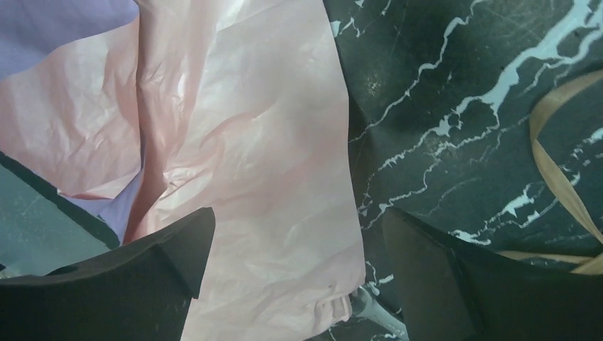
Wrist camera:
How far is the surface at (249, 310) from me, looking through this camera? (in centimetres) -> 23.1
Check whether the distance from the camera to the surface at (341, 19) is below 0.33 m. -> Yes.
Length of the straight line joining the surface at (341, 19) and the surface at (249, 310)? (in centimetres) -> 20.7
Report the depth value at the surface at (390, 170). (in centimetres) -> 20.3
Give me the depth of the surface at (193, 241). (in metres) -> 0.120
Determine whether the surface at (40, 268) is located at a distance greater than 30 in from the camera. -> No.
